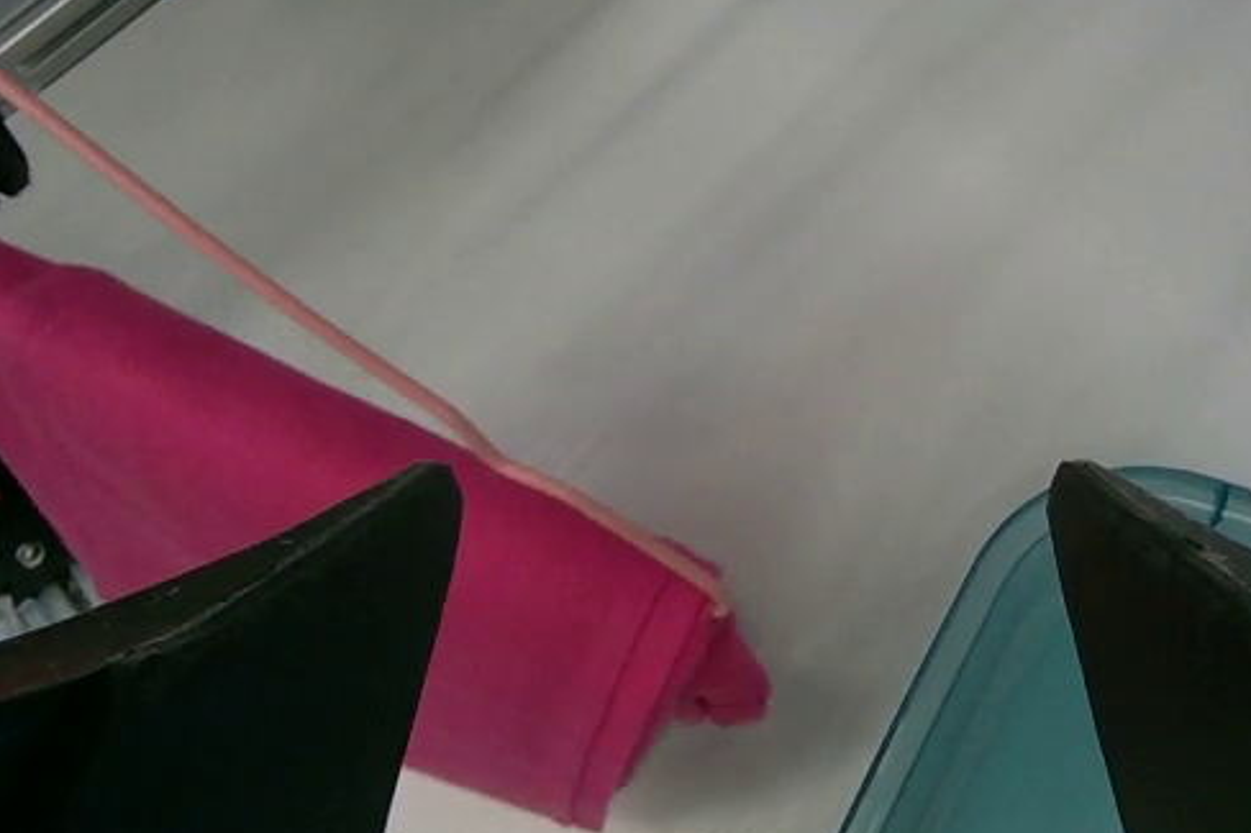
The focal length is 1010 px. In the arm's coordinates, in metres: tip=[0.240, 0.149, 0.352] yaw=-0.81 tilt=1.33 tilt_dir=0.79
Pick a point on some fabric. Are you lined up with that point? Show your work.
Fabric: at (170, 449)
Going straight down, the gripper lands at: (851, 722)
Gap right in the picture ≈ -0.176 m
Gap up in the picture ≈ 0.049 m
Picture right, in the arm's axes = (cos(yaw), sin(yaw)) = (cos(-0.81), sin(-0.81)) = (0.689, -0.724)
Picture up, in the arm's axes = (-sin(yaw), cos(yaw)) = (0.724, 0.689)
Move = gap right * picture right + gap up * picture up = -0.176 * (0.689, -0.724) + 0.049 * (0.724, 0.689) = (-0.086, 0.161) m
New position = tip + move = (0.240, 0.149) + (-0.086, 0.161) = (0.154, 0.310) m
Distance to move = sqrt((-0.086)^2 + 0.161^2) = 0.183 m
Lined up (within 0.02 m)? 0.183 >= 0.02, so no
